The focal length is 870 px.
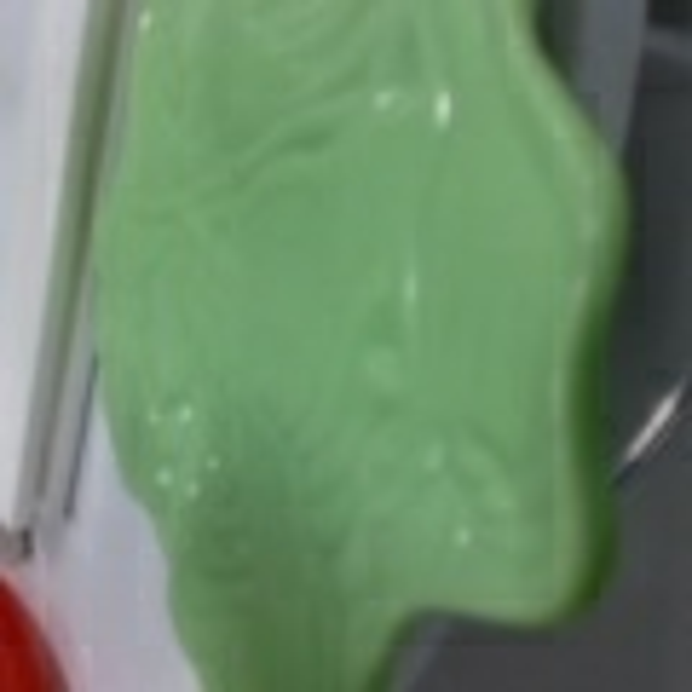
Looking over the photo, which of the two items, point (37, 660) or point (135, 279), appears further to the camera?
point (37, 660)

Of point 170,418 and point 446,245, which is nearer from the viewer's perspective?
point 446,245

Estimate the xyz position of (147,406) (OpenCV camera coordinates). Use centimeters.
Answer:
(-2.4, 0.3, 9.1)

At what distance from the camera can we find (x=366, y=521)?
0.198 feet

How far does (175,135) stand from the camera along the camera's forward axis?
0.08 metres

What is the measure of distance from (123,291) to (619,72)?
0.06 meters

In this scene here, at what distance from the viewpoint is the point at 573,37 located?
0.06 metres

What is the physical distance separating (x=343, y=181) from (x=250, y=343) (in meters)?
0.02

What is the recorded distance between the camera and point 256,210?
7.2 centimetres

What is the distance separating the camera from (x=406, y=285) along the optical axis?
57 mm

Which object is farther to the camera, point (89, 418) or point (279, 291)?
point (89, 418)

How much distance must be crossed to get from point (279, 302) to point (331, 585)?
23mm

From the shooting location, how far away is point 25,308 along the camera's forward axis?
0.10 metres

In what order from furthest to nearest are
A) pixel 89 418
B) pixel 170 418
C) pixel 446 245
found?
pixel 89 418 → pixel 170 418 → pixel 446 245

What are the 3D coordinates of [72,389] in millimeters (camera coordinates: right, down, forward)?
(-37, 2, 108)

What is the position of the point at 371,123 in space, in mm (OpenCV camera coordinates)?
(0, -17, 60)

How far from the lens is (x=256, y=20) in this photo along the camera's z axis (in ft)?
0.24

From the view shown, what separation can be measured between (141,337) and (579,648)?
0.11 m

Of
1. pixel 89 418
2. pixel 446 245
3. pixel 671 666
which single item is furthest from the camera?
pixel 671 666

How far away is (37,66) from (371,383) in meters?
0.06

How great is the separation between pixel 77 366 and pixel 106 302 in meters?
0.01

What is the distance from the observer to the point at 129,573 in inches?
4.20

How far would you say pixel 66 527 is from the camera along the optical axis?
116mm
